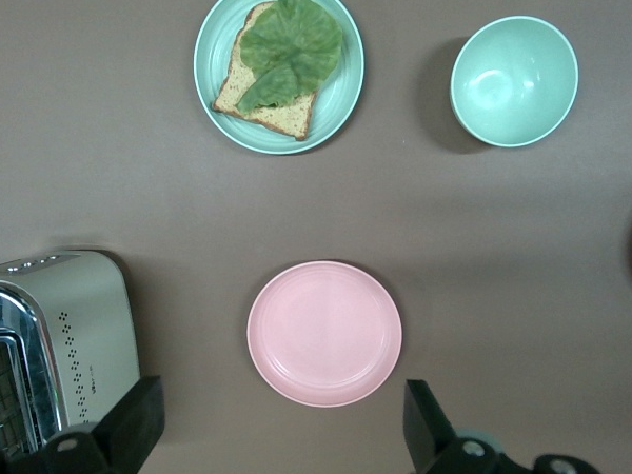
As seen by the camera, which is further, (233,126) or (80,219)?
(80,219)

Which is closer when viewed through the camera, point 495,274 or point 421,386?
point 421,386

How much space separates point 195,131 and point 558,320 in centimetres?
53.0

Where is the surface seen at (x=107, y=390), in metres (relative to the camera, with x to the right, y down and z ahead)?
(-0.241, 0.177, 0.462)

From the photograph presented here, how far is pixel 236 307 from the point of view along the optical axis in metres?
0.545

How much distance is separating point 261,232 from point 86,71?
296 millimetres

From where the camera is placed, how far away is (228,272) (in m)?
0.538

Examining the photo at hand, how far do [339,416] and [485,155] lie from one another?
397 mm

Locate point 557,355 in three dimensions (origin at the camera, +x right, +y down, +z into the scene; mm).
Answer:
(322, 158, 540)

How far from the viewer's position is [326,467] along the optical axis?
0.574 metres

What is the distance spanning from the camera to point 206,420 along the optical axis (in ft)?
1.870

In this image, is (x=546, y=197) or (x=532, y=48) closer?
(x=532, y=48)

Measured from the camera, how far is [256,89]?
472 mm

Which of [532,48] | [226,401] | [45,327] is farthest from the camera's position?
[226,401]

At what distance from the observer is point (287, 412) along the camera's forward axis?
1.852 feet

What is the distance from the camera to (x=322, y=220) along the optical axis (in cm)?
52.5

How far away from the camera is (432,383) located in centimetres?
55.1

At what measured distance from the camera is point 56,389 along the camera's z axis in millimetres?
384

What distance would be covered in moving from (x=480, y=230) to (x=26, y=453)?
57.1 centimetres

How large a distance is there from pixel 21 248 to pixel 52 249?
4.3 centimetres

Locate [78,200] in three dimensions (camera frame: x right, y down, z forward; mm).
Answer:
(-312, -48, 530)

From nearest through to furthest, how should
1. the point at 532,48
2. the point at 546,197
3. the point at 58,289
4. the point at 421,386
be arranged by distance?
the point at 421,386, the point at 58,289, the point at 532,48, the point at 546,197

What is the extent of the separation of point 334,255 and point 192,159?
21.9 centimetres
